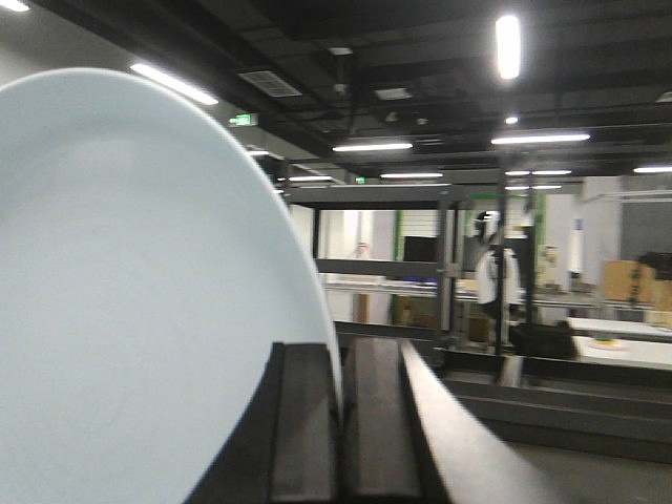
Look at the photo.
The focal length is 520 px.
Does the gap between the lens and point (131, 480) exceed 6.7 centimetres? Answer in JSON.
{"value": true}

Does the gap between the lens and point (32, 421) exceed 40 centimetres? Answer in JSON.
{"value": false}

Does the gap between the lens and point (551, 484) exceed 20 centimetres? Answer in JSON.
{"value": false}

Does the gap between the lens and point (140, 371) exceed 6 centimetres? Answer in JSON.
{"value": true}

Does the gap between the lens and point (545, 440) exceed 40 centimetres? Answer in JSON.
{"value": true}

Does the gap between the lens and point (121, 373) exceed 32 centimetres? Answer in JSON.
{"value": false}

